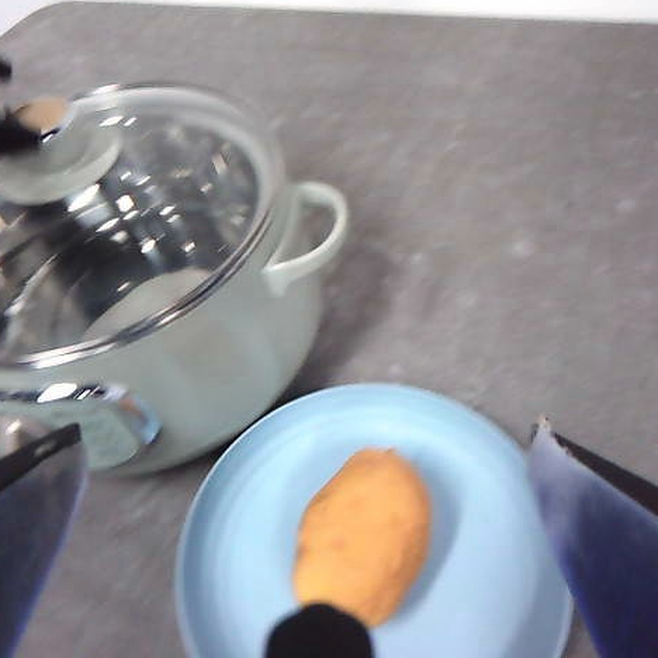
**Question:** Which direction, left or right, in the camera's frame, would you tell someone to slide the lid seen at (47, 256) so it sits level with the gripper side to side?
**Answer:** right

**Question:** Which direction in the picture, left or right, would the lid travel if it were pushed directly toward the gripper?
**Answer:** right

